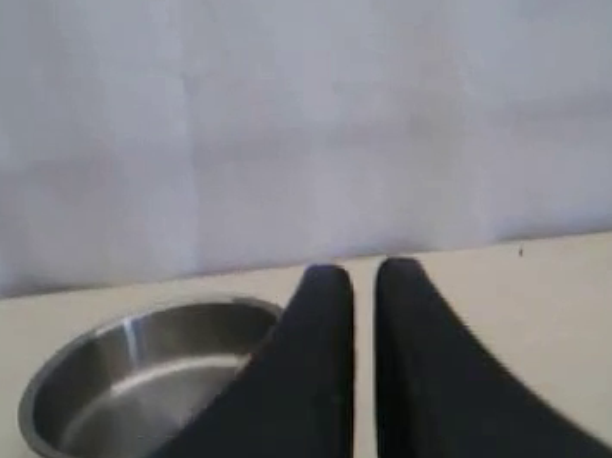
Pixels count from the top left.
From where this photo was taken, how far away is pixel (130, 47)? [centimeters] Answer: 68.2
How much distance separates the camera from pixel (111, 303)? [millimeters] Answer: 750
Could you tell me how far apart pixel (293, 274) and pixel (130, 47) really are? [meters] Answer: 0.238
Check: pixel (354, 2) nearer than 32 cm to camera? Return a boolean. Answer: false
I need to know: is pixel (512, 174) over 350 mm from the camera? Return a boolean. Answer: true
